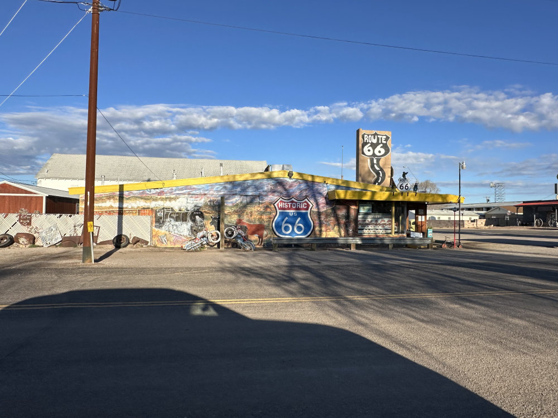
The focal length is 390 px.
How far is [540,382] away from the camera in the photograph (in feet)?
14.2

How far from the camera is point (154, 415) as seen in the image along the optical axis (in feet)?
11.5

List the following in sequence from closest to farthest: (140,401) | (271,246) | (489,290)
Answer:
(140,401) < (489,290) < (271,246)

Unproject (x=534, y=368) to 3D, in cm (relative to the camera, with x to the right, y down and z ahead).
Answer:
(312, 195, 473)

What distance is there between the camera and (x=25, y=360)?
15.7 ft

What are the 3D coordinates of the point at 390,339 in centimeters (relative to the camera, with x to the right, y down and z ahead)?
(167, 195, 579)

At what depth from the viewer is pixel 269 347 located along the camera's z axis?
17.6 feet

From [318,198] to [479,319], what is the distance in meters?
18.7

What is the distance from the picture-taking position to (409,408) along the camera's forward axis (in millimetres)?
3693

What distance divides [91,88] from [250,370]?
1462cm

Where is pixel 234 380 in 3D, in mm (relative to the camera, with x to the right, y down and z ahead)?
(-497, 1900, 4289)

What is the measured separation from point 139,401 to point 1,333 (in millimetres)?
3513

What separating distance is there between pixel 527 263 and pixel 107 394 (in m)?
17.5

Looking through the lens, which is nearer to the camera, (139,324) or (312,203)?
(139,324)

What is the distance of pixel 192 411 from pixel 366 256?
16.5 meters

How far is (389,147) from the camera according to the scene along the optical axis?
105ft

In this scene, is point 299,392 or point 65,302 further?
point 65,302

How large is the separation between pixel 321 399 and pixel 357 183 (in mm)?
22809

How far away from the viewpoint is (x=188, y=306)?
7.88 meters

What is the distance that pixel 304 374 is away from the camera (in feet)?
14.7

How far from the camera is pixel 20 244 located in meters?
21.7

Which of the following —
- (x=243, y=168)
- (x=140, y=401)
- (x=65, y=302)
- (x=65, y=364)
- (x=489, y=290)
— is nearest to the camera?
(x=140, y=401)

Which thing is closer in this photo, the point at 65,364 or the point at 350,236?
the point at 65,364
